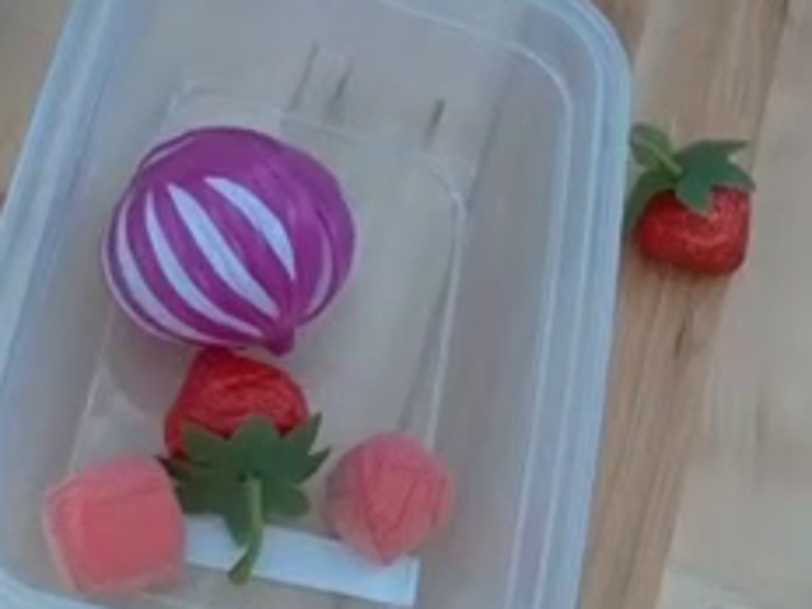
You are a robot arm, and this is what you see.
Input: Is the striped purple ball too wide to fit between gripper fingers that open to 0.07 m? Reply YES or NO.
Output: NO
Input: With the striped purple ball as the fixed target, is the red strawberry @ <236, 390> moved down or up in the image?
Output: up
